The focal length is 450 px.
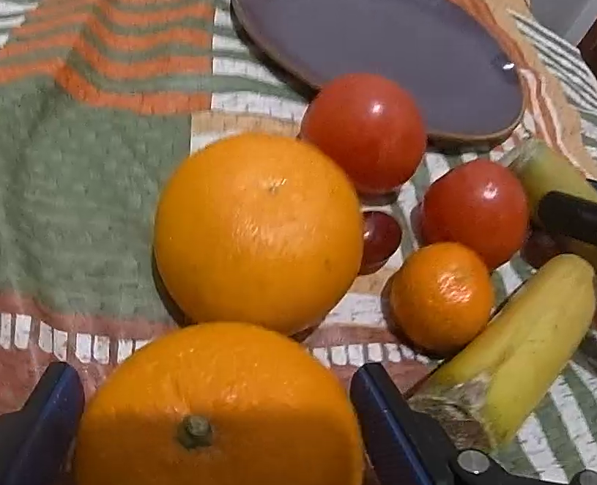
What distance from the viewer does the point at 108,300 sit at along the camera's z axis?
12.8cm

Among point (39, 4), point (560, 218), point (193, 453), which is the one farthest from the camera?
point (39, 4)

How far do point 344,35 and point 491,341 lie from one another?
0.200 metres

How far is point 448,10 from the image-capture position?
0.981 feet

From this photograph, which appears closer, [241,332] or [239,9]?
[241,332]

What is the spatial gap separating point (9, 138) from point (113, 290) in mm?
71

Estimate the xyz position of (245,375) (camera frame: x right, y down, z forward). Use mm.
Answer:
(-10, 27, 90)

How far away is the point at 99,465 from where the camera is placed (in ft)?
0.248

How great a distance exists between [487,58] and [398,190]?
16.7cm

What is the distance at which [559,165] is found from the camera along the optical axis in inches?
7.67

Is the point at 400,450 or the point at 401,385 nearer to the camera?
the point at 400,450

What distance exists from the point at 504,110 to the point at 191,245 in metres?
0.218

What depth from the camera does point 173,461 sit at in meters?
0.076

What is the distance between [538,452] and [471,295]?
0.207ft

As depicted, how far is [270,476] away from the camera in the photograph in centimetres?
7.8

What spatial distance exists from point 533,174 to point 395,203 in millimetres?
76

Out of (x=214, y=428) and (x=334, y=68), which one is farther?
(x=334, y=68)

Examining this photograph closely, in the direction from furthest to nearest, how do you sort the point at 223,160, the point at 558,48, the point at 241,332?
1. the point at 558,48
2. the point at 223,160
3. the point at 241,332

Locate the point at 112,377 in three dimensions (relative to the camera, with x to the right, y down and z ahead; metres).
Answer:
(-0.041, 0.030, 0.091)

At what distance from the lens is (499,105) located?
9.90 inches

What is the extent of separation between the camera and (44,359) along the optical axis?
4.22 inches

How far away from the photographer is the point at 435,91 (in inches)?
9.76

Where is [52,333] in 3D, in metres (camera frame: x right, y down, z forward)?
(-0.069, 0.026, 0.113)
